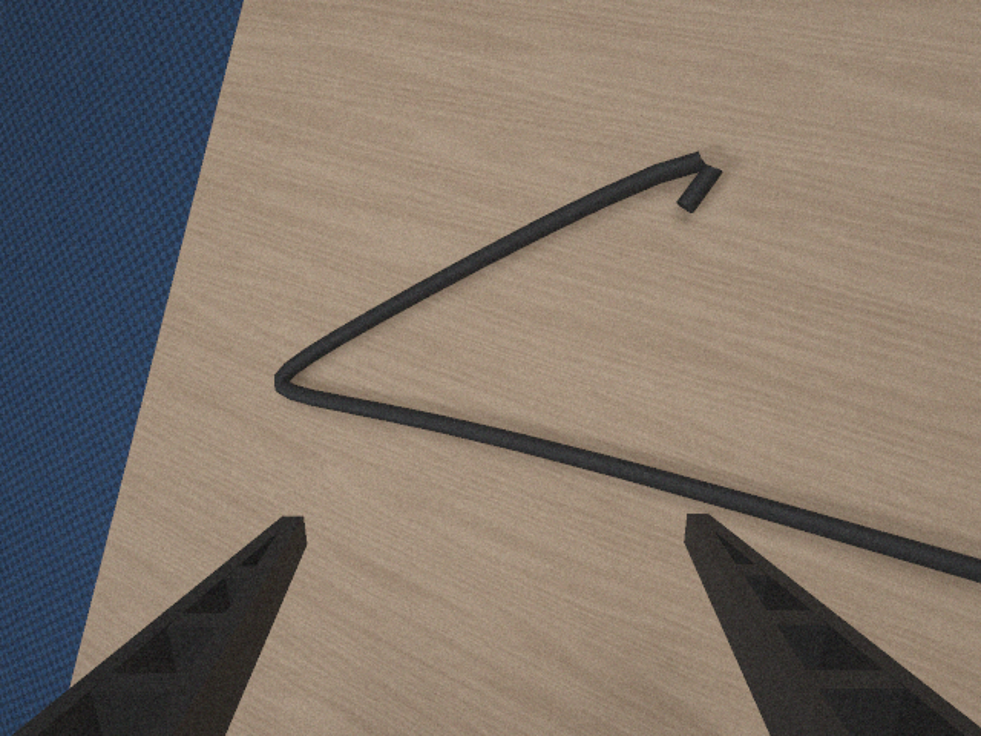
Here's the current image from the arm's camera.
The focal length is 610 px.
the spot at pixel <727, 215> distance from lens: 0.18 m.
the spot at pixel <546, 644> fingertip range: 0.11 m.
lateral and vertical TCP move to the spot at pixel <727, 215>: Right 0.07 m and up 0.05 m.
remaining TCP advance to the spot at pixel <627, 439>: 0.08 m.
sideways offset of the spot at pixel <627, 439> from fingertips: Right 0.04 m.
